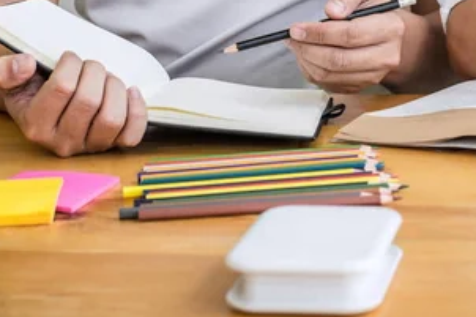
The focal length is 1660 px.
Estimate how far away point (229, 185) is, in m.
1.10
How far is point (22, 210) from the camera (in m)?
1.08
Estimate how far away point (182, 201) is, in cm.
108.5
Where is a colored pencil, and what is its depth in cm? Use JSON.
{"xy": [256, 204], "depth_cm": 107.4}
